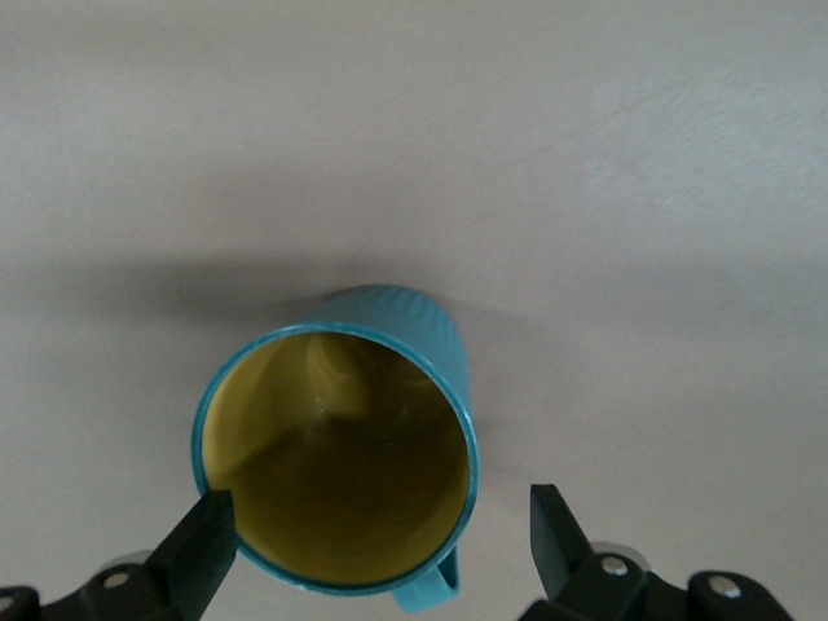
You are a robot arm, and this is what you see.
Could you estimate how far the cup located at <334, 427> is from the fingertips of the gripper, in m? I estimate 0.065 m.
